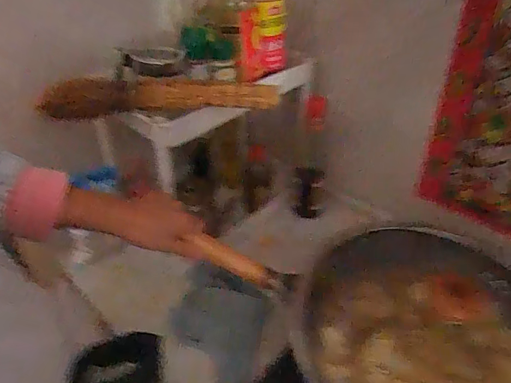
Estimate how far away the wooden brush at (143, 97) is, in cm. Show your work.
Edges: (37, 105), (277, 89)
Physical size parallel to the image plane ≈ 31.9 cm
Apparent size = √((277 - 37)² + (105 - 89)²) = 241 px
Focal length ≈ 380 px
Distance from the camera = focal length · physical size / apparent size = 380 · 31.9 / 241 = 50.3 cm
